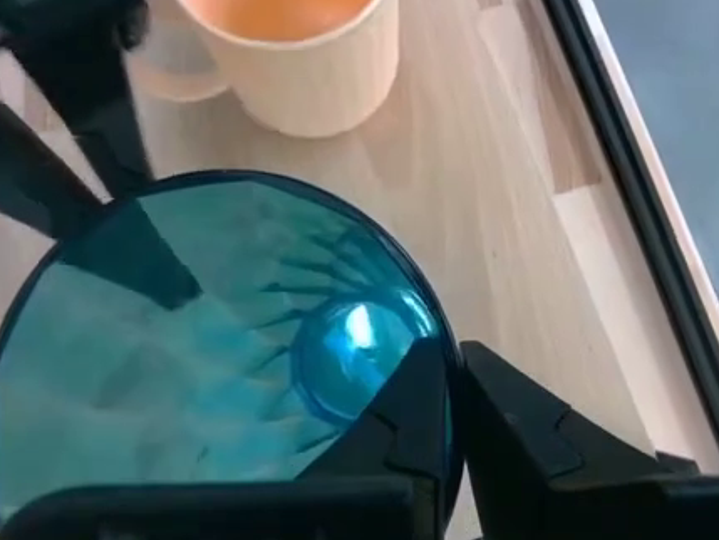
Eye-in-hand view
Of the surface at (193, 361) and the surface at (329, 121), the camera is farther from the surface at (329, 121).
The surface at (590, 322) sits 252 mm from the camera.
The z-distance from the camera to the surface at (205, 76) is 292 mm.
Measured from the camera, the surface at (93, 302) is 126 mm away.
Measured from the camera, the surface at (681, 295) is 387 mm away.
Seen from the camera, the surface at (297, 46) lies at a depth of 194 mm.
